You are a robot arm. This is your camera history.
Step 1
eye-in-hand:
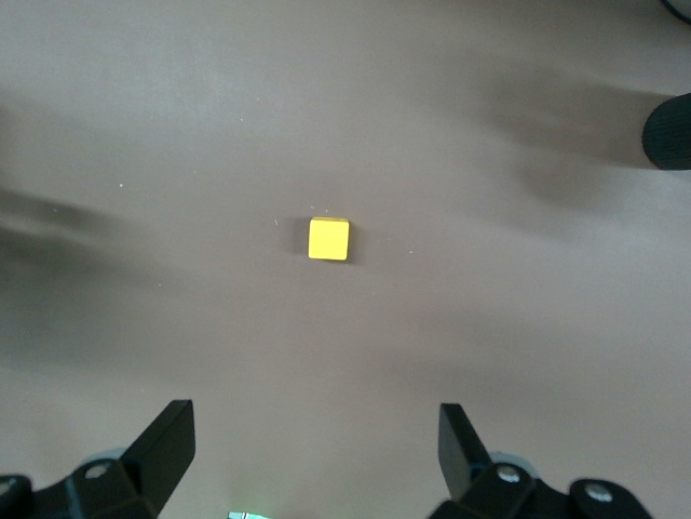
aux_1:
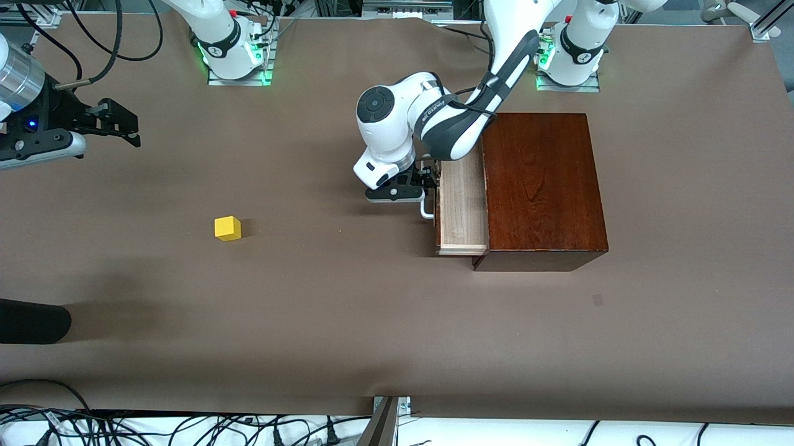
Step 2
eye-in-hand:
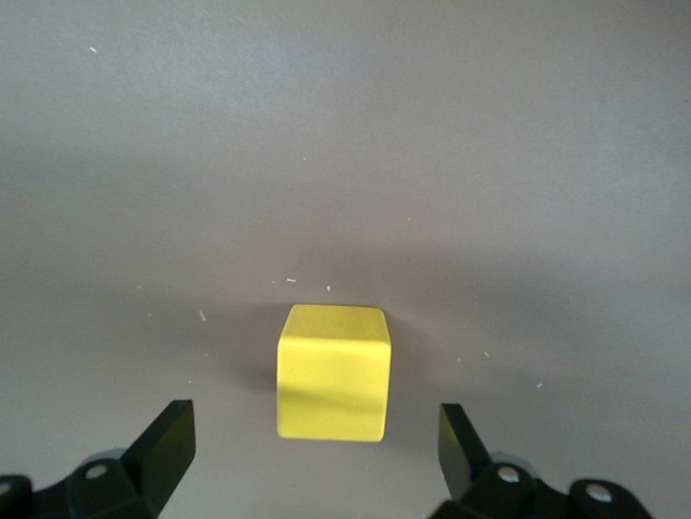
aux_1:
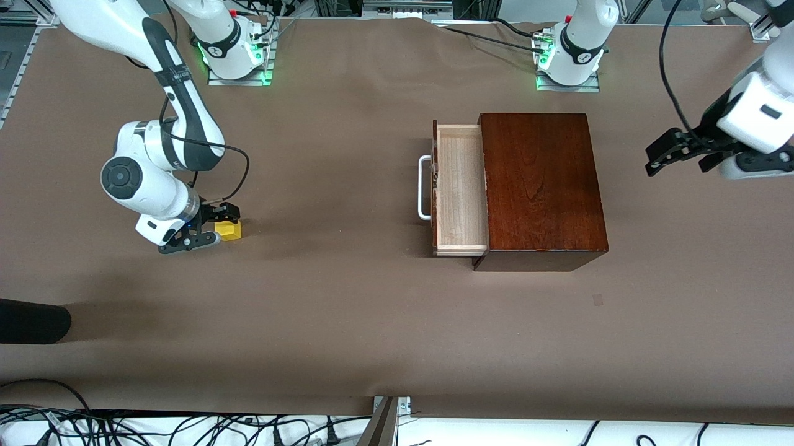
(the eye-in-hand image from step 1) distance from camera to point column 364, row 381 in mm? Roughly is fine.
~629 millimetres

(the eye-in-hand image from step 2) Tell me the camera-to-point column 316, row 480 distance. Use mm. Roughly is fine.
~255 millimetres

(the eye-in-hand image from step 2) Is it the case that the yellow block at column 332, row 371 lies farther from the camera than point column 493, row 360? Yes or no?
No

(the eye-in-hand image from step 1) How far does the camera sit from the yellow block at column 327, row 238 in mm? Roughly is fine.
~536 millimetres

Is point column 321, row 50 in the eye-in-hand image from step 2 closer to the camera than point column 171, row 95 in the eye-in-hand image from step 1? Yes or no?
Yes

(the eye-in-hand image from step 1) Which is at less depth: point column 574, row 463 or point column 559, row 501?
Point column 559, row 501

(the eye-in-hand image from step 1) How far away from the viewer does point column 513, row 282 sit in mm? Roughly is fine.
~597 millimetres

